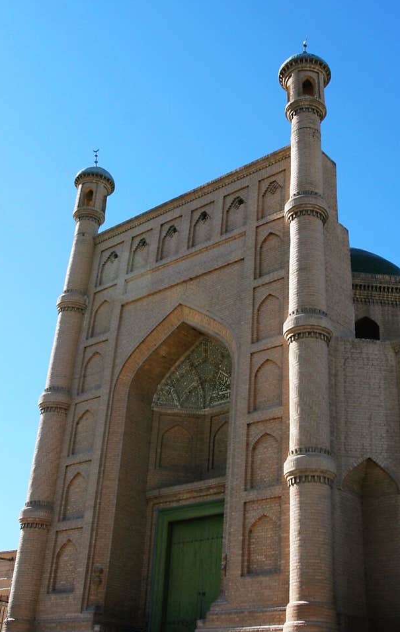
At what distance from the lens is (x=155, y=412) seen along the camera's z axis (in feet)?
50.3

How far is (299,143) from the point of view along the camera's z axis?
44.8ft

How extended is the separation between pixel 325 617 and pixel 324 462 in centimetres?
200

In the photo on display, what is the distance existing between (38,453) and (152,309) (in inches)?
136

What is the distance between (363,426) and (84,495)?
5.52 metres

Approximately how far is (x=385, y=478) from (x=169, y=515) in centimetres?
439

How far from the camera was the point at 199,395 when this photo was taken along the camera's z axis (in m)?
15.5

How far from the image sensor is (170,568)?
45.5 ft

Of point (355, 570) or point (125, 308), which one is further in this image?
point (125, 308)

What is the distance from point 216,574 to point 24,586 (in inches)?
135

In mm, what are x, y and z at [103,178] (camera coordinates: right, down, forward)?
(-2163, -3089, 18135)

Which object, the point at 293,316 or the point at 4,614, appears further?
the point at 4,614

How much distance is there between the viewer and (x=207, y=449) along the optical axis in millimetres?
15101

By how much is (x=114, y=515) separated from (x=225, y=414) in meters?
2.79

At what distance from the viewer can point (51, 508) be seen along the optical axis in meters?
14.6

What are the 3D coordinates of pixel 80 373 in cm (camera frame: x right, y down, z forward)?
(-236, 115, 1587)

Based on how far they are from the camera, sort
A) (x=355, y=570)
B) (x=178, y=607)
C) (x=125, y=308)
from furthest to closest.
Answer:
(x=125, y=308) → (x=178, y=607) → (x=355, y=570)

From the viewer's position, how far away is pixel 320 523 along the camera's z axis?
10368 millimetres

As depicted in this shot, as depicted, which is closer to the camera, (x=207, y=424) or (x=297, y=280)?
(x=297, y=280)

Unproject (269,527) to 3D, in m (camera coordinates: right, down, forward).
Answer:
(0.99, 3.01, 11.29)

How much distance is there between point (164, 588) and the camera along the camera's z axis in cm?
1368

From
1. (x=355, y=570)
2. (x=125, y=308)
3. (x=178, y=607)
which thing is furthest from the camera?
(x=125, y=308)

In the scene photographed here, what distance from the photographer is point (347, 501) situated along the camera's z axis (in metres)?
11.2
